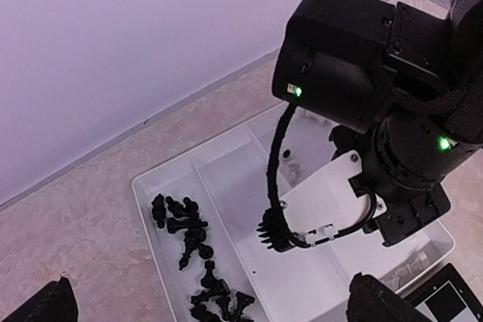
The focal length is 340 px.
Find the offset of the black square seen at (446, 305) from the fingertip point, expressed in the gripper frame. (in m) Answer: Measured from the fingertips in the gripper frame, the black square seen at (446, 305) lies 0.217 meters to the right, 0.153 meters down and 0.072 meters forward.
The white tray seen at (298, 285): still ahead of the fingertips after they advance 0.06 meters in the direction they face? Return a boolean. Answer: true
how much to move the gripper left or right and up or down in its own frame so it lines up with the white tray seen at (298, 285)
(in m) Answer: In the end effector's frame, pointing the fingers straight at the white tray seen at (298, 285) calls for a shift of 0.090 meters to the right and 0.183 meters down.
